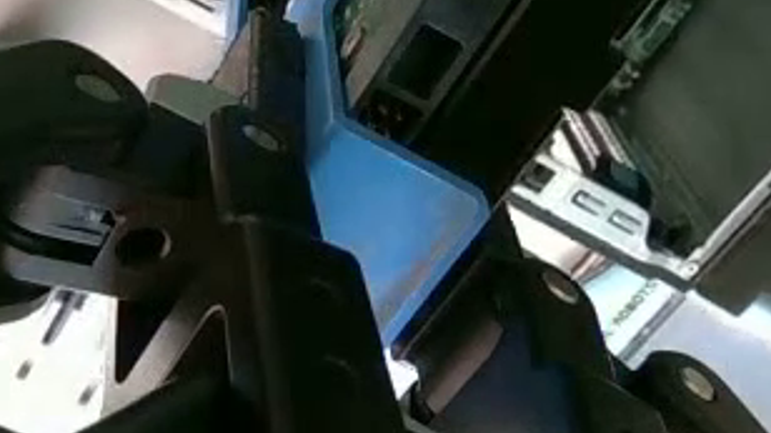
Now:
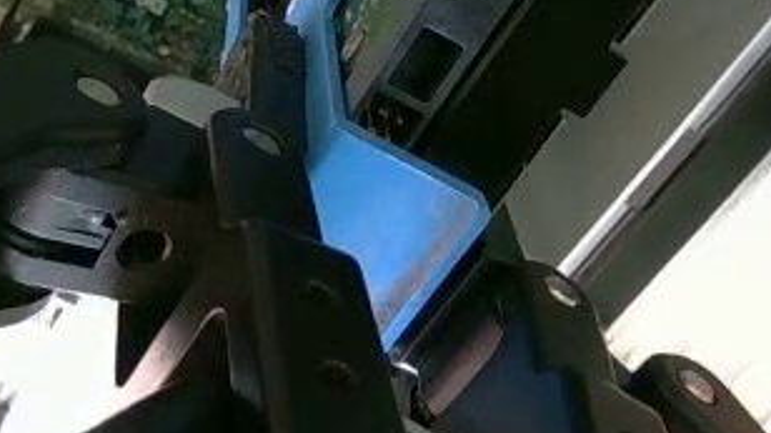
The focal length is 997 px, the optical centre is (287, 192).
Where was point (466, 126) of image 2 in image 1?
moved
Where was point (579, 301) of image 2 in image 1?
on the gripper
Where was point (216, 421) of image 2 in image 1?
on the gripper
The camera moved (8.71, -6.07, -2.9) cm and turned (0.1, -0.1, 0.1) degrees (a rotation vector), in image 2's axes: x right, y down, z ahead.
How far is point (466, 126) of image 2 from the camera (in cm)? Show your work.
Same point in image 1: it moved, so can't triangulate
Estimated depth ~ 13.7 cm
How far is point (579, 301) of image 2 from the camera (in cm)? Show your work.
Same point in image 1: it moves with the camera, so can't triangulate
Estimated depth ~ 13.1 cm
